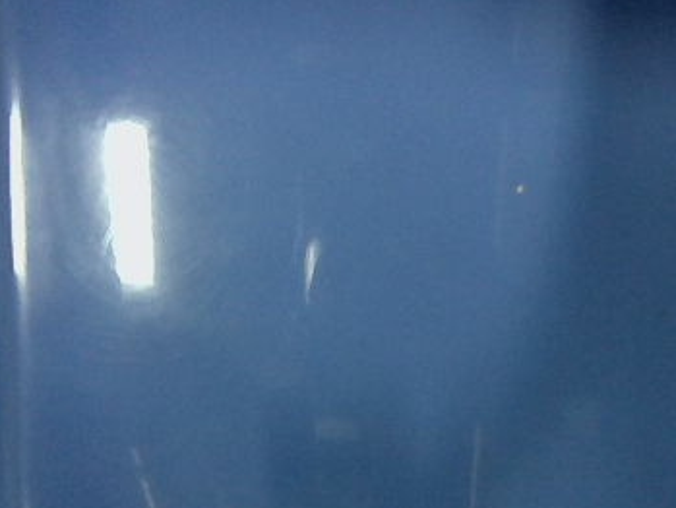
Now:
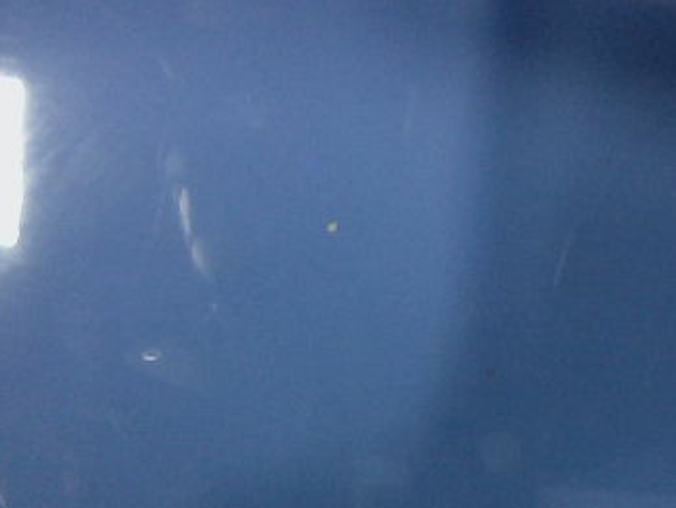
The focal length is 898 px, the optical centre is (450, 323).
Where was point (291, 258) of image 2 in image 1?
[418, 233]
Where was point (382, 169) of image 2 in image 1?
[496, 144]
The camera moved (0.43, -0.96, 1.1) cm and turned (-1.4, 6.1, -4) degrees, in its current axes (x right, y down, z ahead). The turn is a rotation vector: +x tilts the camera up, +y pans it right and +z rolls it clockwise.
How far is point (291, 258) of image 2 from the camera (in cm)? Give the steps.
Same point in image 1: (418, 233)
Lens distortion: small
Without the rotation = (418, 233) rotated by (1.4, -6.1, 4) degrees = (329, 204)
Parallax in y = 204 − 258 = -54 px
Pixels from centre = 204 − 323 = -119 px
Depth = (focal length × move down − pixels from centre × move ahead) ÷ parallax = (898 × (-0.96) − (-119) × 1.1) ÷ (-54) = (-862.08 − (-130.9)) ÷ (-54) = -731.18 ÷ (-54) = 13.5 cm
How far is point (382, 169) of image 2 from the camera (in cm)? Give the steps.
Same point in image 1: (496, 144)
Lens distortion: small
Without the rotation = (496, 144) rotated by (1.4, -6.1, 4) degrees = (414, 121)
Parallax in y = 121 − 169 = -48 px
Pixels from centre = 121 − 323 = -202 px
Depth = (focal length × move down − pixels from centre × move ahead) ÷ parallax = (898 × (-0.96) − (-202) × 1.1) ÷ (-48) = (-862.08 − (-222.2)) ÷ (-48) = -639.88 ÷ (-48) = 13.3 cm
